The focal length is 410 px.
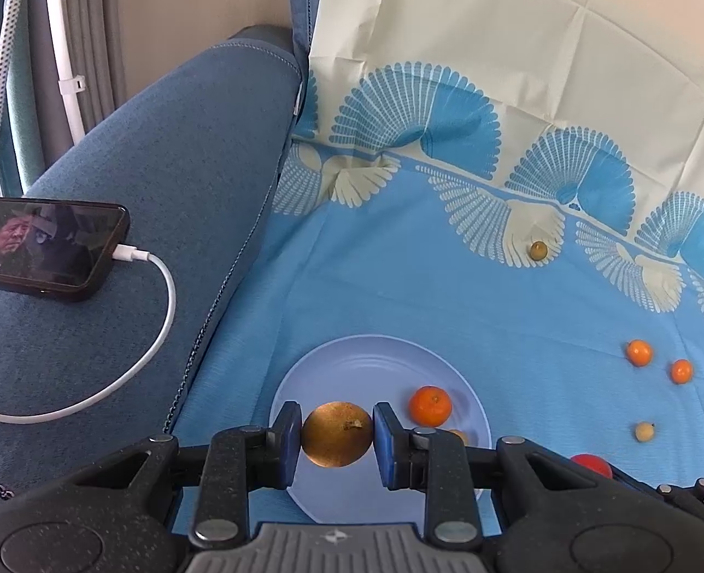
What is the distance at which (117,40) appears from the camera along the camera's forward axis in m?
0.66

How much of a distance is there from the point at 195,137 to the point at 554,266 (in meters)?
0.49

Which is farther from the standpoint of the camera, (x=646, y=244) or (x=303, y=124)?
(x=646, y=244)

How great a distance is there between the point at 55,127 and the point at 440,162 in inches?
26.40

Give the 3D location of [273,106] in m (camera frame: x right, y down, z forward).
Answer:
(-0.096, -0.226, 0.467)

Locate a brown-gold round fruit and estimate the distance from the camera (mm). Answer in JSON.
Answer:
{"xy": [337, 435], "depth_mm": 126}

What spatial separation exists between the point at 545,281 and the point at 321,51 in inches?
17.46

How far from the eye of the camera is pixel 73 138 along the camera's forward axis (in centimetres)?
56.8

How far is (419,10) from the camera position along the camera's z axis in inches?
18.51

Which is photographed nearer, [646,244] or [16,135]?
[16,135]

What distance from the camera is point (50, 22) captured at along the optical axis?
1.307 ft

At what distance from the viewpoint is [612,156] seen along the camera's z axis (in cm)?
55.9

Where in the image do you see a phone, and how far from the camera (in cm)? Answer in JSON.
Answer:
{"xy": [31, 249], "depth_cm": 19.1}

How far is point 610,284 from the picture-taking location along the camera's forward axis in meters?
0.54

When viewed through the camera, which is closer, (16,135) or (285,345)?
(285,345)

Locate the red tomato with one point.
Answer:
[591,462]

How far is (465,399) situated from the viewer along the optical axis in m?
0.35

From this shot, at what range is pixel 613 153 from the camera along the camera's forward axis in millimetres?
556

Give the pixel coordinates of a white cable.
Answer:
[169, 304]

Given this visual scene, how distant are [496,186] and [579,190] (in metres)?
0.16

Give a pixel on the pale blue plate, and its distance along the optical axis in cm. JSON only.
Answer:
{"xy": [351, 356], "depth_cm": 36.7}

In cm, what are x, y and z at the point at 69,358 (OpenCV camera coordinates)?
(-15.3, 3.6, 17.9)
